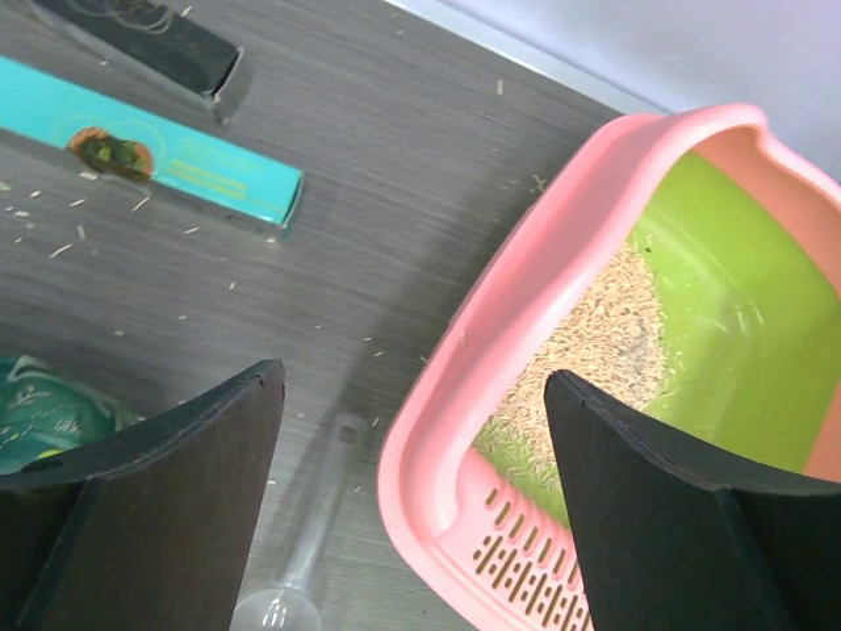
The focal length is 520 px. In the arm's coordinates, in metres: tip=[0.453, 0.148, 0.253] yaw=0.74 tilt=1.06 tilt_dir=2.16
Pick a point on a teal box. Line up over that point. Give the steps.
Teal box: pixel (47, 111)
Spot straight below the gripper: (335, 389)
Error right in the picture: about -0.178 m
Error up in the picture: about 0.158 m
Picture right, in the arm's axes = (cos(yaw), sin(yaw)) = (cos(0.74), sin(0.74)) = (0.738, 0.674)
Picture up, in the arm's axes = (-sin(yaw), cos(yaw)) = (-0.674, 0.738)
Move = error right * picture right + error up * picture up = -0.178 * (0.738, 0.674) + 0.158 * (-0.674, 0.738) = (-0.238, -0.003) m
New position = tip + move = (0.453, 0.148) + (-0.238, -0.003) = (0.215, 0.145) m
Length of the move = sqrt((-0.238)^2 + (-0.003)^2) = 0.238 m
Lined up to begin with (within 0.02 m)? 0.238 >= 0.02, so no
